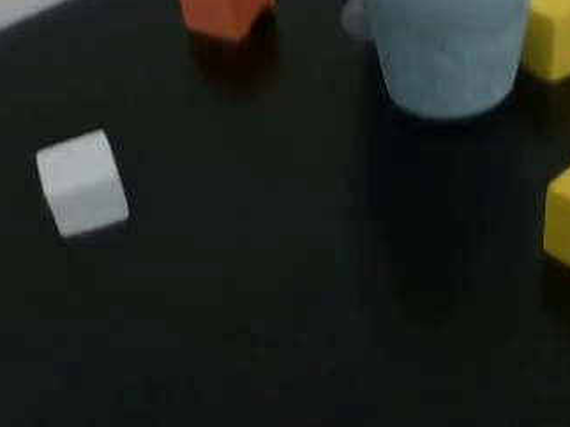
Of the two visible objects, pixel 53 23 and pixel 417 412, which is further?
pixel 53 23

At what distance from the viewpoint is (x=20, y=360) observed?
434mm

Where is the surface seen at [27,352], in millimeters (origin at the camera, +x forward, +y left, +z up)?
(437, 107, -58)

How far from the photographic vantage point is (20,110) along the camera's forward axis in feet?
1.89

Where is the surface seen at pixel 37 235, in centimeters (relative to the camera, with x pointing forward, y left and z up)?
(49.3, 11.5, -1.0)

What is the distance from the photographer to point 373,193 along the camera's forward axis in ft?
1.59

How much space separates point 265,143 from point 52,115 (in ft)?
0.41

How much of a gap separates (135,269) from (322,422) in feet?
0.40

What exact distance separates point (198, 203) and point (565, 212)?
0.17 m

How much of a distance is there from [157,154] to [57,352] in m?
0.13

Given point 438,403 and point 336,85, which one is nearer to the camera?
point 438,403

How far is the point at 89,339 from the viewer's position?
438mm

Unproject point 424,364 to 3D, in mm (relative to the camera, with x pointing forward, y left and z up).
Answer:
(406, -52, -56)

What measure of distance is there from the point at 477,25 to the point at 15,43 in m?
0.29

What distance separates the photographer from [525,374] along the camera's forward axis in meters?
0.40

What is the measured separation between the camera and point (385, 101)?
1.761 ft

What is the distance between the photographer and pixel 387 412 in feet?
1.28

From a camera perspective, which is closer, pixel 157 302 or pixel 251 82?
pixel 157 302

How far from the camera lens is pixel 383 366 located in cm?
40.7

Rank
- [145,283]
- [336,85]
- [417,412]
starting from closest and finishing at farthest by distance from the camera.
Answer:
[417,412] < [145,283] < [336,85]

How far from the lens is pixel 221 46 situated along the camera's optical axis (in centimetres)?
59.7

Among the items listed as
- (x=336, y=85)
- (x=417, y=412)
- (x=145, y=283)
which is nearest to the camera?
(x=417, y=412)

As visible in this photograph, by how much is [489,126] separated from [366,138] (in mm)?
57
